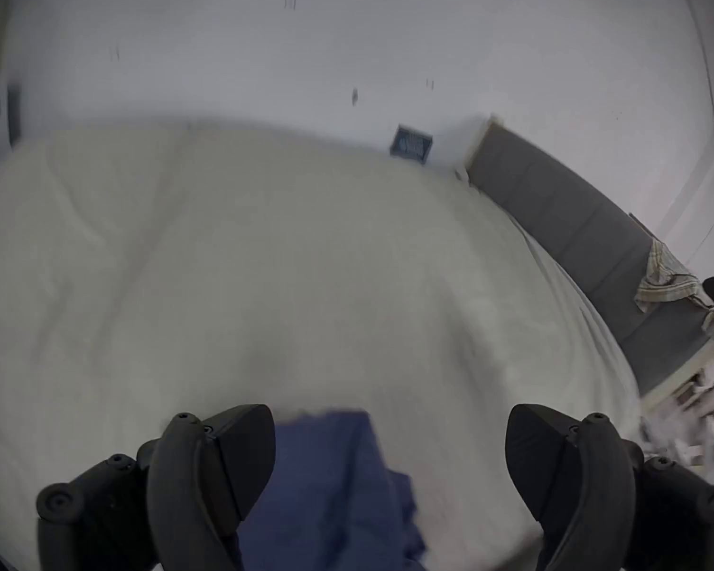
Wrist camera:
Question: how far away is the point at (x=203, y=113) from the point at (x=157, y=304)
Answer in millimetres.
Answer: 870 mm

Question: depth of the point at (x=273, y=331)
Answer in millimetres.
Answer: 326 mm

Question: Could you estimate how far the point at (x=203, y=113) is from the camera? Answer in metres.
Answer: 0.767 m

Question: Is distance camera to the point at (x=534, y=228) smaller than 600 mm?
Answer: No

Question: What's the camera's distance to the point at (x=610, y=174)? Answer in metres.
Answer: 1.357 m

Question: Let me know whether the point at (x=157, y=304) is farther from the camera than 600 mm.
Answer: No

